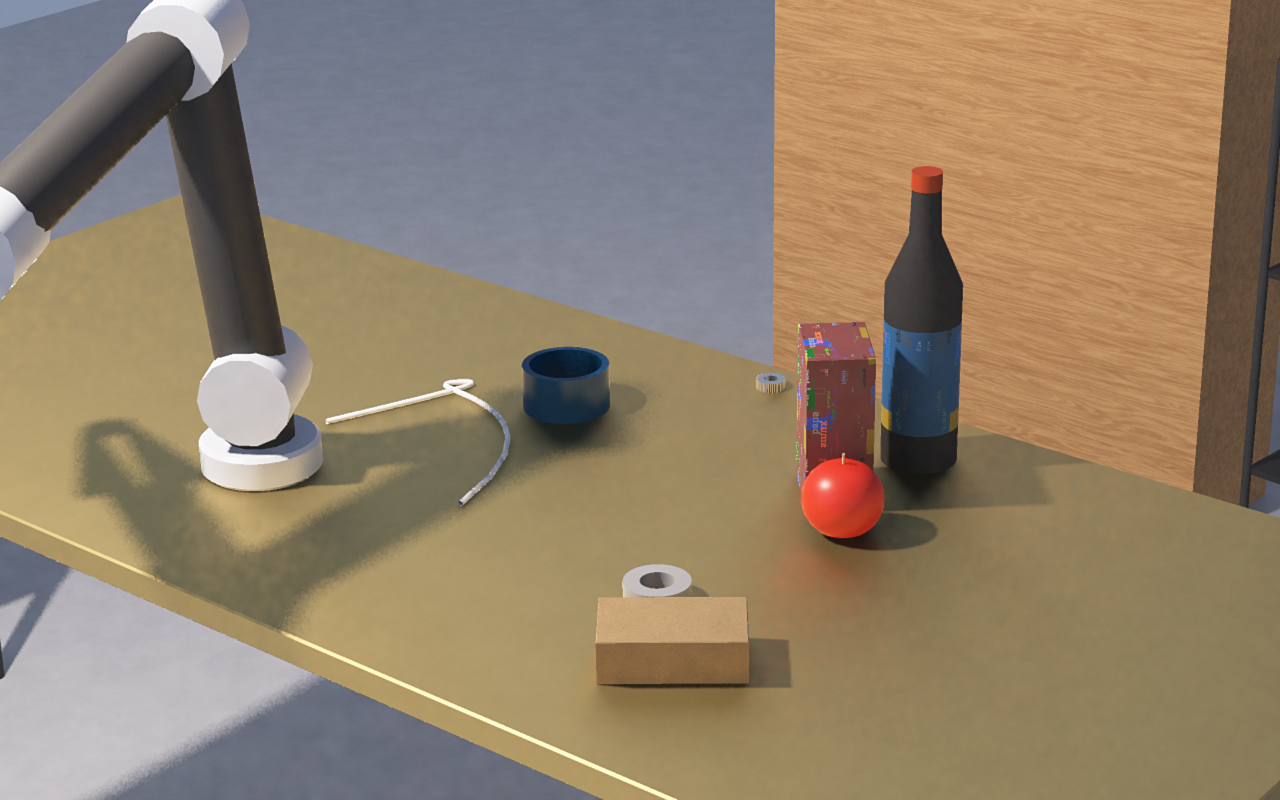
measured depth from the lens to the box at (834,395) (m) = 2.49
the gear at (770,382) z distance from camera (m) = 2.80
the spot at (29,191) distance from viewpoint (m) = 2.27
